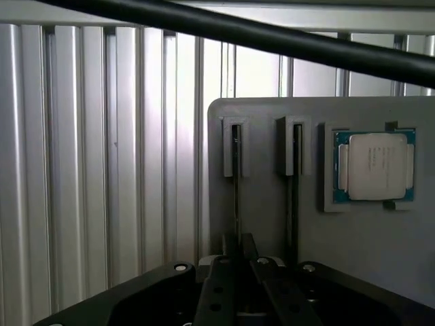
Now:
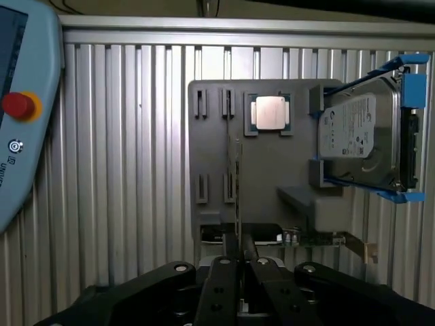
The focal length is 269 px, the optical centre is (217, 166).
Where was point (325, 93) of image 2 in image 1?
out of view
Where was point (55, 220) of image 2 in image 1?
out of view
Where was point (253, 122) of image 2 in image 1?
[341, 186]
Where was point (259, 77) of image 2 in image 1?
[349, 90]
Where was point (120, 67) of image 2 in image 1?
[74, 71]
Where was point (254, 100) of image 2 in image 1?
[345, 142]
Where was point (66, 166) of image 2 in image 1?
out of view
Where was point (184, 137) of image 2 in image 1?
[200, 208]
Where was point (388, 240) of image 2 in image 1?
out of view
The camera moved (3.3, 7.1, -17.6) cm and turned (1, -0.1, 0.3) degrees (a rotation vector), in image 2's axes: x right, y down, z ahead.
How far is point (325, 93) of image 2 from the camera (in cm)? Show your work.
Same point in image 1: out of view, so can't triangulate
Depth by eye: about 32.8 cm
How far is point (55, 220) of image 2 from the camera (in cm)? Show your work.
Same point in image 1: out of view, so can't triangulate
Depth by eye: about 36.4 cm
